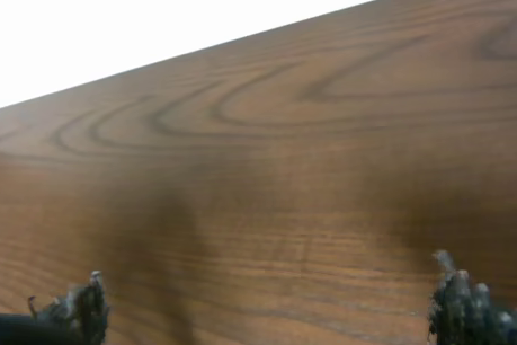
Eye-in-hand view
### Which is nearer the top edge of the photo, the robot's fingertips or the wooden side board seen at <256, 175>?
the wooden side board seen at <256, 175>

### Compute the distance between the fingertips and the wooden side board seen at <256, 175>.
22.3 centimetres

